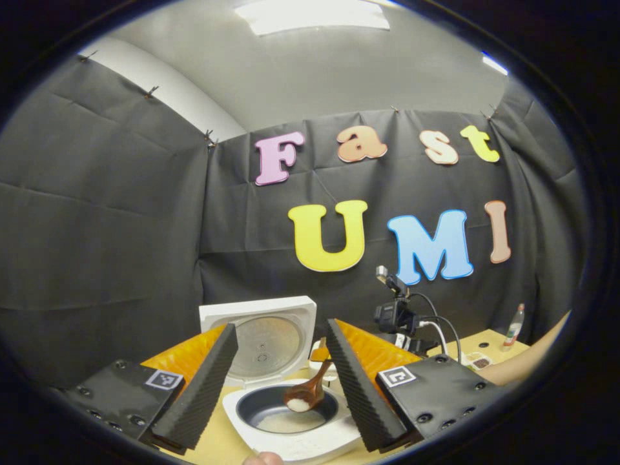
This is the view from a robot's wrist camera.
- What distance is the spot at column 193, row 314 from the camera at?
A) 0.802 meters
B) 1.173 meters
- A)
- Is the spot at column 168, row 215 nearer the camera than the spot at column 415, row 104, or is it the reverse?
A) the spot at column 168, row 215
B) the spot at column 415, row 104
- A)
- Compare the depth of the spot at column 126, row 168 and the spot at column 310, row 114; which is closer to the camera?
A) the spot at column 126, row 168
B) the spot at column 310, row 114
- A)
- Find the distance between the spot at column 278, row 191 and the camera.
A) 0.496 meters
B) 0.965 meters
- B)
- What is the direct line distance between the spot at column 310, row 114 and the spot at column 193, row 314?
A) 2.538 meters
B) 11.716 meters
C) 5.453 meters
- A)
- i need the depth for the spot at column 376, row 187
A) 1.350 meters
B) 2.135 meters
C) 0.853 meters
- C)
